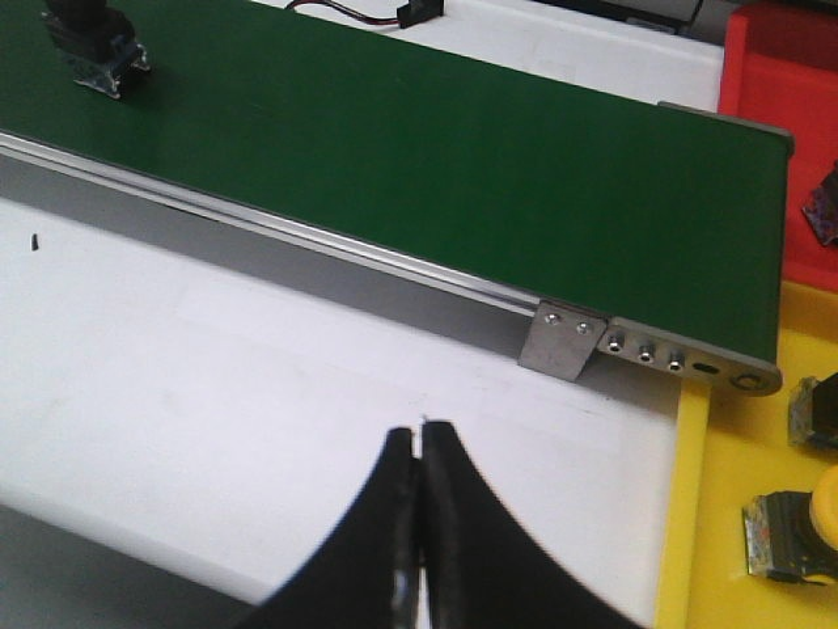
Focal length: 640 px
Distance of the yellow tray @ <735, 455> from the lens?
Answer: The camera is 13.5 inches from the yellow tray @ <735, 455>.
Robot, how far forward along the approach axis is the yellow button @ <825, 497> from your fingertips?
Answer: The yellow button @ <825, 497> is 4.6 inches ahead.
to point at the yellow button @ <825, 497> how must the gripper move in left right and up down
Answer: 6.2 inches right and 3.6 inches down should do it.
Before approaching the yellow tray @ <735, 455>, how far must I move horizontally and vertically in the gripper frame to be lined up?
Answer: In the gripper's own frame, pointing the fingers straight at the yellow tray @ <735, 455> calls for a shift of 6.4 inches right and 5.0 inches down.
